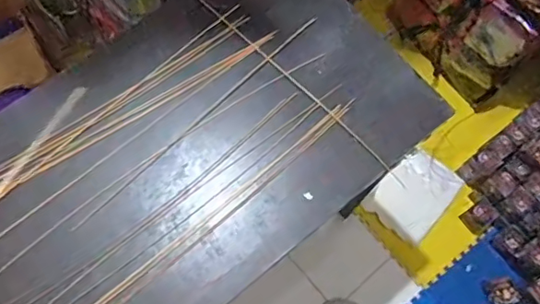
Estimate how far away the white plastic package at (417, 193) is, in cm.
146.7
